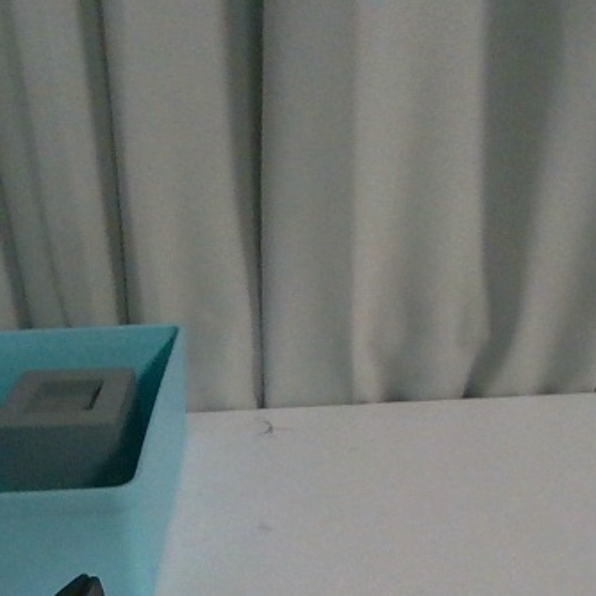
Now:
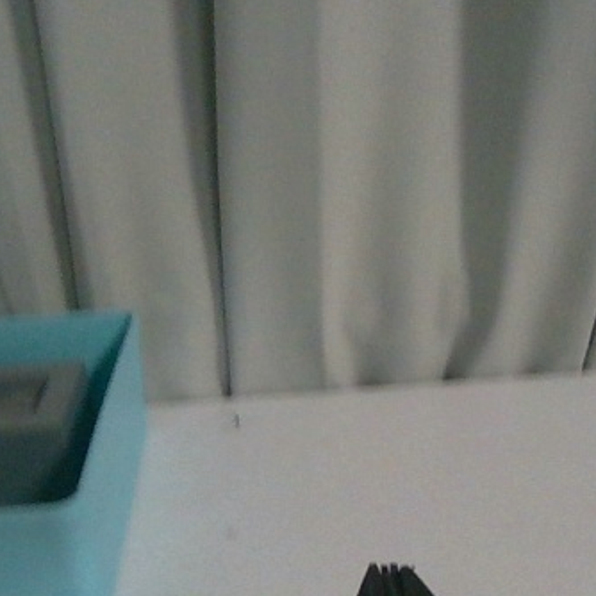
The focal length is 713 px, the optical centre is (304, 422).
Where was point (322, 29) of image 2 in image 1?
[359, 75]
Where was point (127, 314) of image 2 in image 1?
[174, 327]
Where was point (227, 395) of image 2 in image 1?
[261, 407]
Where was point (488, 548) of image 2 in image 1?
[503, 547]
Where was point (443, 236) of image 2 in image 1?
[466, 262]
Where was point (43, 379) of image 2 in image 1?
[98, 382]
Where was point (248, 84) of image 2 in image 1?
[292, 122]
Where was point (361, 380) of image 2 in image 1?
[386, 397]
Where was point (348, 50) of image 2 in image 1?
[382, 93]
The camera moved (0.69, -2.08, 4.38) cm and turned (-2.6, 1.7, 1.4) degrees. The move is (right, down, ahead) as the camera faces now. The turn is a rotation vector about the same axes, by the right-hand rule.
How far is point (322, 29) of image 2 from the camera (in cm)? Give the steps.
In image 1: (359, 75)
Lens distortion: small
Corrected for the turn = (359, 75) rotated by (2.6, -1.7, -1.4) degrees = (330, 34)
Shift in x = 330 - 322 = 8 px, too small to triangulate
Depth ≈ 45.2 cm
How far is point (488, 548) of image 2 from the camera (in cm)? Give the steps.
In image 1: (503, 547)
Lens distortion: small
Corrected for the turn = (503, 547) rotated by (2.6, -1.7, -1.4) degrees = (482, 508)
Shift in y = 508 - 548 = -40 px
Pixels from centre = 508 - 422 = 86 px
Depth = (focal length · move down - pixels from centre · move ahead) / shift = (713 · (-2.08) - 86 · 4.38) / (-40) = (-1483.04 - 376.68) / (-40) = -1859.72 / (-40) = 46.5 cm
